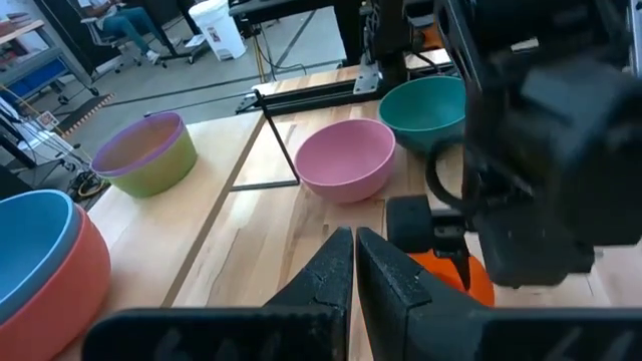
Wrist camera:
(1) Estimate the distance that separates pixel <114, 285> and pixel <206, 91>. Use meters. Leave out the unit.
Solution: 3.41
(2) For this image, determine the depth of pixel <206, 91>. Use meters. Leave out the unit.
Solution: 3.38
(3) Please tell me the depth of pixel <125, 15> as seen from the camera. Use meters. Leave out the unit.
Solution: 4.12
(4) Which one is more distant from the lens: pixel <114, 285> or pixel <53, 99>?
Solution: pixel <53, 99>
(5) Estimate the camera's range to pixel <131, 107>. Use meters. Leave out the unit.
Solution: 3.65
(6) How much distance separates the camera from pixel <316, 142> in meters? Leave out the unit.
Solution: 0.52
